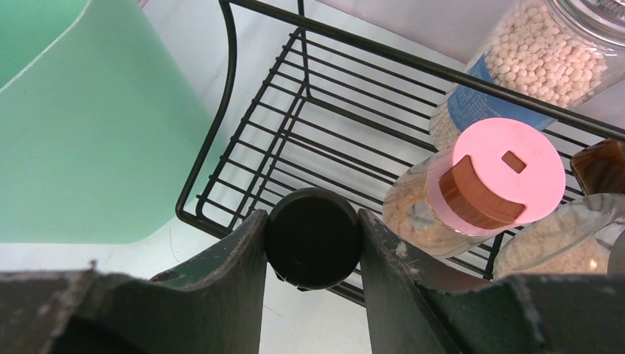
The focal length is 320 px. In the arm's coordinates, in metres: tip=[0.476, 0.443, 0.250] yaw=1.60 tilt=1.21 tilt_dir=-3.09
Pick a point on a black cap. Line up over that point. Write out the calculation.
Black cap: at (313, 232)
Spot straight below the gripper: (314, 214)
Offset right in the image ≈ 0.002 m
Offset up in the image ≈ -0.011 m
Image right, in the arm's axes = (cos(yaw), sin(yaw)) = (cos(1.60), sin(1.60)) = (-0.029, 1.000)
Image up, in the arm's axes = (-sin(yaw), cos(yaw)) = (-1.000, -0.029)
Move = offset right × image right + offset up × image up = 0.002 × (-0.029, 1.000) + (-0.011) × (-1.000, -0.029) = (0.011, 0.002) m
New position = tip + move = (0.476, 0.443) + (0.011, 0.002) = (0.487, 0.445) m
Distance to move = √(0.011² + 0.002²) = 0.011 m
Lined up before the move (within 0.02 m)? 0.011 < 0.02, so yes
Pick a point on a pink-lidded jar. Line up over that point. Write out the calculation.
Pink-lidded jar: at (485, 188)
Spot straight below the gripper: (314, 214)
Offset right in the image ≈ 0.070 m
Offset up in the image ≈ 0.006 m
Image right, in the arm's axes = (cos(yaw), sin(yaw)) = (cos(1.60), sin(1.60)) = (-0.029, 1.000)
Image up, in the arm's axes = (-sin(yaw), cos(yaw)) = (-1.000, -0.029)
Move = offset right × image right + offset up × image up = 0.070 × (-0.029, 1.000) + 0.006 × (-1.000, -0.029) = (-0.008, 0.070) m
New position = tip + move = (0.476, 0.443) + (-0.008, 0.070) = (0.468, 0.513) m
Distance to move = √((-0.008)² + 0.070²) = 0.070 m
Lined up before the move (within 0.02 m)? 0.070 ≥ 0.02, so no
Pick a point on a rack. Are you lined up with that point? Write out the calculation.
Rack: at (313, 140)
Spot straight below the gripper: (314, 214)
Offset right in the image ≈ -0.012 m
Offset up in the image ≈ 0.138 m
Image right, in the arm's axes = (cos(yaw), sin(yaw)) = (cos(1.60), sin(1.60)) = (-0.029, 1.000)
Image up, in the arm's axes = (-sin(yaw), cos(yaw)) = (-1.000, -0.029)
Move = offset right × image right + offset up × image up = -0.012 × (-0.029, 1.000) + 0.138 × (-1.000, -0.029) = (-0.138, -0.016) m
New position = tip + move = (0.476, 0.443) + (-0.138, -0.016) = (0.338, 0.427) m
Distance to move = √((-0.138)² + (-0.016)²) = 0.139 m
Lined up (within 0.02 m)? 0.139 ≥ 0.02, so no
